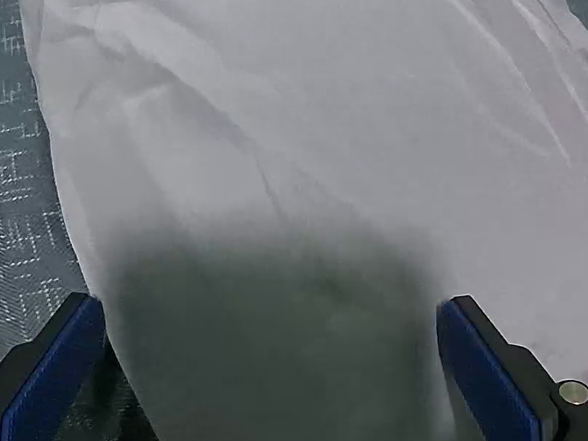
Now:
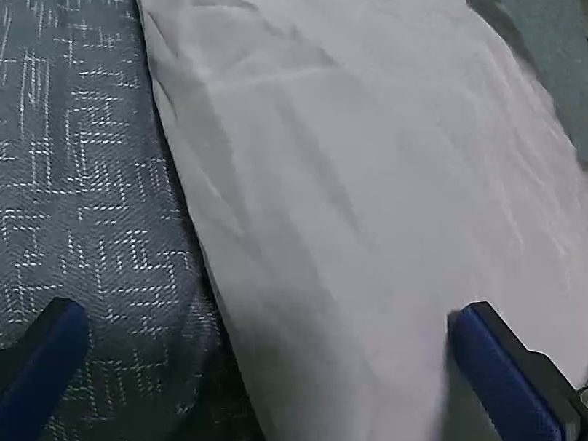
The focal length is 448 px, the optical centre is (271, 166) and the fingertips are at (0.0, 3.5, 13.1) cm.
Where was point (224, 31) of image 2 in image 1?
[75, 71]
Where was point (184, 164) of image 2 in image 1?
[67, 214]
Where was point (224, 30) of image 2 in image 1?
[75, 70]
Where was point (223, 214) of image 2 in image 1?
[95, 262]
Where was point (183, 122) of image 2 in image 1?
[58, 170]
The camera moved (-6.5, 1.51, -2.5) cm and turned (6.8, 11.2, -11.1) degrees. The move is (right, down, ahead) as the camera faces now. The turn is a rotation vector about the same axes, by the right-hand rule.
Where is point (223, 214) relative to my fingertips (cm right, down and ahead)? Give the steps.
In image 1: (95, 262)
Lens distortion: large, but it has little effect on this depth
With the camera's turn undone = (95, 262) rotated by (-6.8, -11.2, 11.1) degrees = (-47, 283)
Disparity in x = -47 − 223 = -270 px
Pixels from centre = -47 − 271 = -318 px
Depth = (focal length × move right − pixels from centre × move ahead) / disparity = (448 × (-6.5) − (-318) × (-2.5)) / (-270) = (-2912 − 795) / (-270) = -3707 / (-270) = 13.7 cm
Right of the camera = (x − centre x) × depth / focal length = (223 − 271) × 13.7 / 448 = -1.5 cm
Down from the camera = (y − centre y) × depth / focal length = (214 − 166) × 13.7 / 448 = 1.5 cm
From the fingertips = (right, down, depth) − fingertips = (-1.5, 1.5, 13.7) − (0.0, 3.5, 13.1) = (-1.5, -2.0, 0.6) cm
Would the fingertips close on that exact spot? maybe
